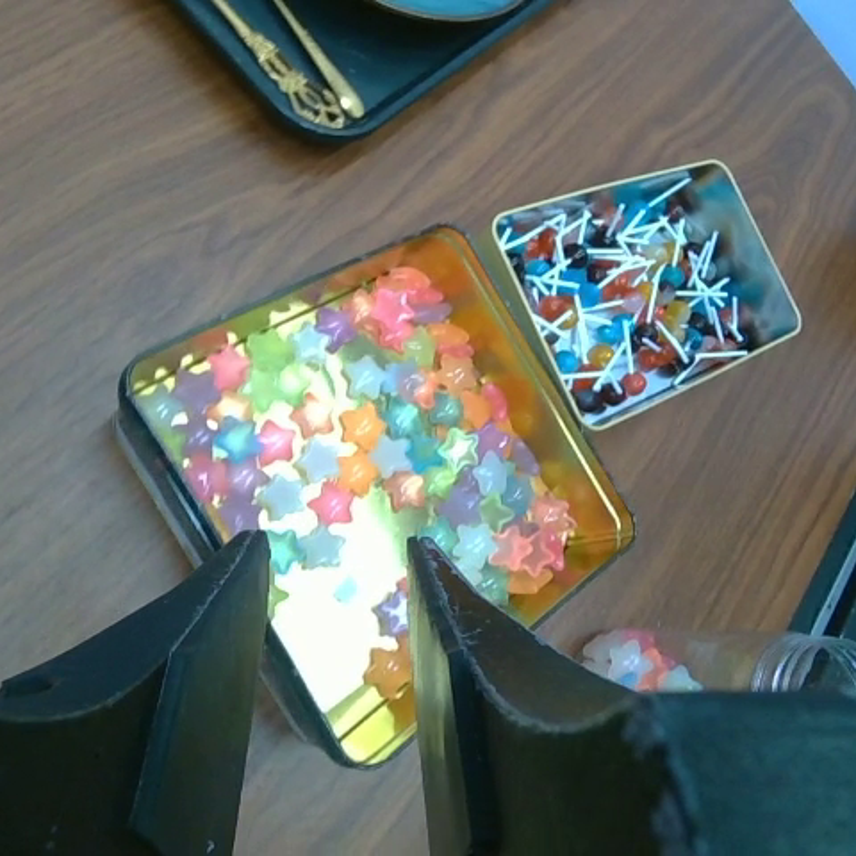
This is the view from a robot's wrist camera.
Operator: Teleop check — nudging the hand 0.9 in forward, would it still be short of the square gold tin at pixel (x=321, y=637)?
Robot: yep
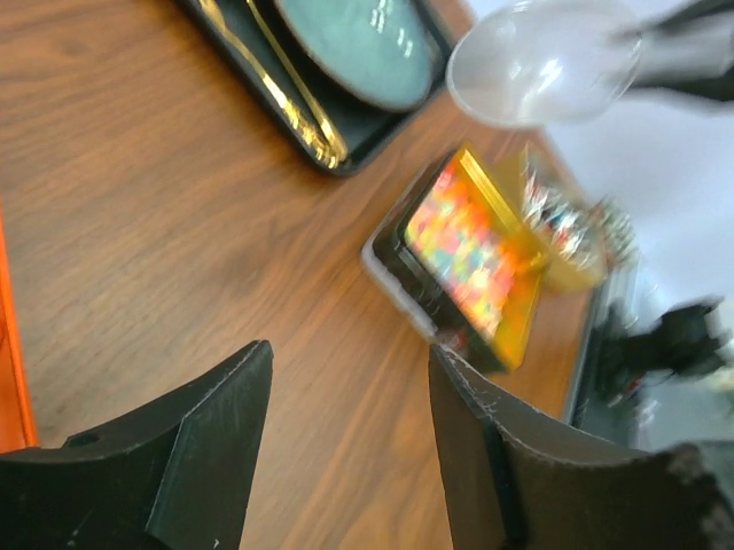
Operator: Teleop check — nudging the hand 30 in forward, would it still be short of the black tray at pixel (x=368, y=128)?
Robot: nope
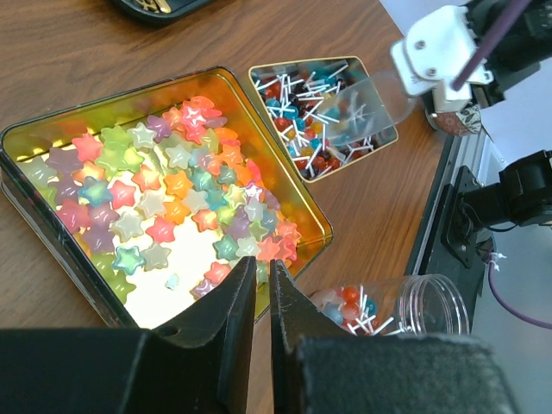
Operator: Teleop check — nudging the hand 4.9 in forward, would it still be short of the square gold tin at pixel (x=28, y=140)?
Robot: nope
